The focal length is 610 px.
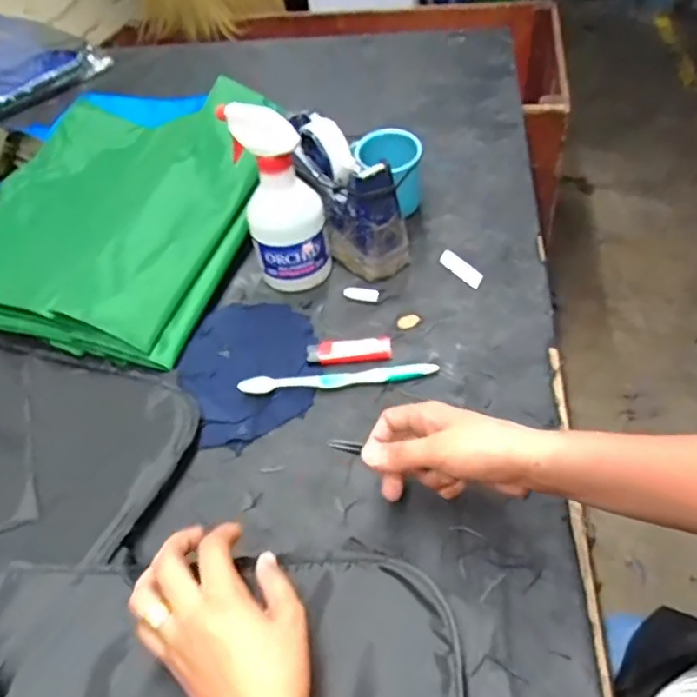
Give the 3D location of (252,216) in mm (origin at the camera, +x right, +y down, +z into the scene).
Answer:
(-97, -133, 612)

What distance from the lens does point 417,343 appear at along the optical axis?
1.926 feet

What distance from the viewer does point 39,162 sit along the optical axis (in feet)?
2.724

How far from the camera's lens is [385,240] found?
24.84 inches

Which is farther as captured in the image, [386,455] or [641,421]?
[641,421]

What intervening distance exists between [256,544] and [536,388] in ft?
0.910

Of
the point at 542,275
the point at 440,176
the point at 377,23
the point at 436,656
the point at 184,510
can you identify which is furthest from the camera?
the point at 377,23

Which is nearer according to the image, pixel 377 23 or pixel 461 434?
pixel 461 434

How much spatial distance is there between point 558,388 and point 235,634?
0.347 m

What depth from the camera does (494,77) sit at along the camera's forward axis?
38.22 inches

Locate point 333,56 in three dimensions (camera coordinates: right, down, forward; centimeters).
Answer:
(-2.6, -50.8, 105.4)

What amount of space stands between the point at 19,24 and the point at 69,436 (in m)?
1.024

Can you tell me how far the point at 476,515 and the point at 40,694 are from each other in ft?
1.047

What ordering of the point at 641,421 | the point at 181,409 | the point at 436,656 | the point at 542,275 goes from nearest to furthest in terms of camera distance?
the point at 436,656 < the point at 181,409 < the point at 542,275 < the point at 641,421

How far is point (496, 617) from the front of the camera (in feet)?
1.346

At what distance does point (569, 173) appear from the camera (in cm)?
212.6

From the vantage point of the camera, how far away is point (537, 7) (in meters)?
1.585

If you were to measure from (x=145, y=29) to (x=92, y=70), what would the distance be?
0.763 m

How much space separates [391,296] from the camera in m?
0.640

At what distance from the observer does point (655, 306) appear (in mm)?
1718

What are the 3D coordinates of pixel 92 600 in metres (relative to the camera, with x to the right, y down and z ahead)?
(-0.182, 0.179, 0.430)

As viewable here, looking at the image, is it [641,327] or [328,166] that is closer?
[328,166]

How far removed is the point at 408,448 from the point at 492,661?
148 mm
